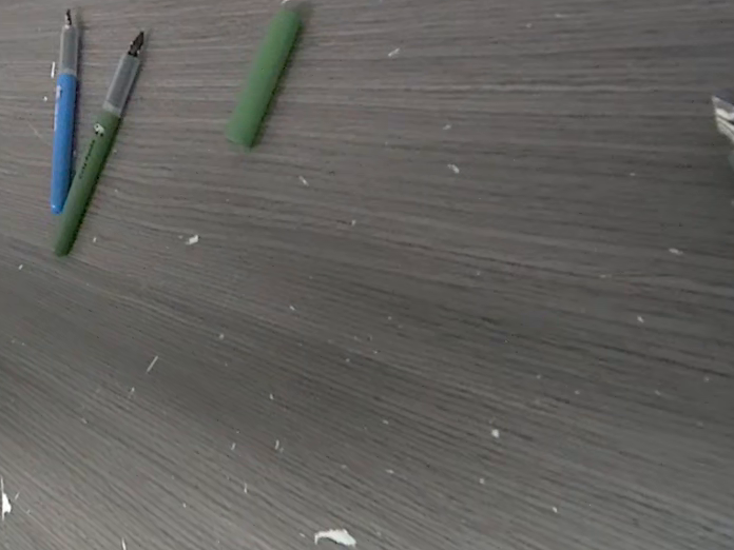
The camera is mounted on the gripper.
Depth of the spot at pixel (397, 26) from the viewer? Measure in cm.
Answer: It's roughly 28.9cm from the lens.
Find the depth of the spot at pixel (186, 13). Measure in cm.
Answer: Roughly 35.2cm.
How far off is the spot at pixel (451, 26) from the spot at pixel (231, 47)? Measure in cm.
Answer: Best guess: 10.8cm.
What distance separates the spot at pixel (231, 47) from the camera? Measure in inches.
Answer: Approximately 13.0in.
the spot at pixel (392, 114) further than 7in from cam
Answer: yes
